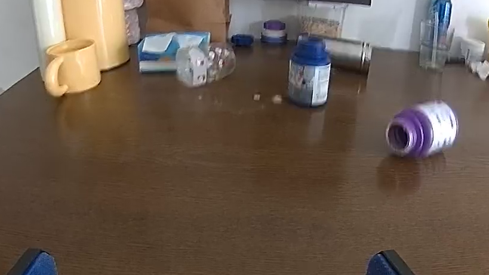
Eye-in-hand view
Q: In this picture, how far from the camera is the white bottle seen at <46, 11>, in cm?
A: The depth is 59.6 centimetres.
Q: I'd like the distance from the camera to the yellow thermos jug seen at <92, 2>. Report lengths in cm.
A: 62.9 centimetres, roughly.
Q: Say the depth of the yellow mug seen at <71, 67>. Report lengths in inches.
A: It's 22.9 inches away.
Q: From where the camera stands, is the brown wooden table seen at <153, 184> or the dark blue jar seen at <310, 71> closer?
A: Looks like the brown wooden table.
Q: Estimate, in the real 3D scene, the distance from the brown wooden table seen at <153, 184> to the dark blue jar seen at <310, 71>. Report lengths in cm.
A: roughly 28.5 centimetres
